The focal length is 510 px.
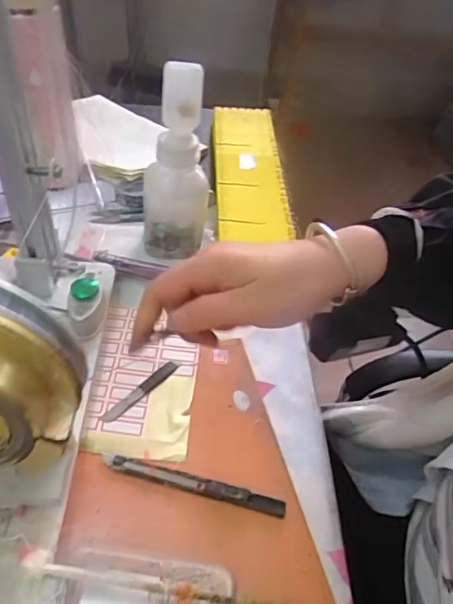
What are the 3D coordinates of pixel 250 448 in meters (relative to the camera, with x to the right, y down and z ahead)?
(0.018, 0.112, 0.391)

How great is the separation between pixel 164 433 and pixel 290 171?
2.081 metres

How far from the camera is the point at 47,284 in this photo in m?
0.464

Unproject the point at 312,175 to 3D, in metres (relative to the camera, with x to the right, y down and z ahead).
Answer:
(0.395, -0.579, 2.338)

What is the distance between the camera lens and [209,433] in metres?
0.397

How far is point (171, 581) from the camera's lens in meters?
0.321

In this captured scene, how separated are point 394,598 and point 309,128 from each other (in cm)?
186.0

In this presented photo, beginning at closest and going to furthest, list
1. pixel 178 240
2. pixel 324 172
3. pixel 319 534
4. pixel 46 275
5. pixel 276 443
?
pixel 319 534 → pixel 276 443 → pixel 46 275 → pixel 178 240 → pixel 324 172

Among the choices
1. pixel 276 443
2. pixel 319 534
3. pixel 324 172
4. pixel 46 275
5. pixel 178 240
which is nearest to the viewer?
pixel 319 534

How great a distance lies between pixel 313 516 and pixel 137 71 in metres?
1.834

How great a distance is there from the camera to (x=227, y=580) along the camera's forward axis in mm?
324

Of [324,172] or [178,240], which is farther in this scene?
[324,172]

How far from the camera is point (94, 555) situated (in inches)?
12.98

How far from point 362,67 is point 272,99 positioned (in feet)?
1.094

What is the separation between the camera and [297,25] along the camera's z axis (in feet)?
5.169

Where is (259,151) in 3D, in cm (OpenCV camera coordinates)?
(4.3, -19.4, 65.6)

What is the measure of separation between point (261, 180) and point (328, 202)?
6.437 ft

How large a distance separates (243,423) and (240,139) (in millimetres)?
405

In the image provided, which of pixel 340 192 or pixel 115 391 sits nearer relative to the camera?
pixel 115 391

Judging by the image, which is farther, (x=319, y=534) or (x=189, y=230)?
(x=189, y=230)

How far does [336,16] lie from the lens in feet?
5.172

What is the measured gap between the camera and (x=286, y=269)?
314 millimetres

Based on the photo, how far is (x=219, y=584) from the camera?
0.323m
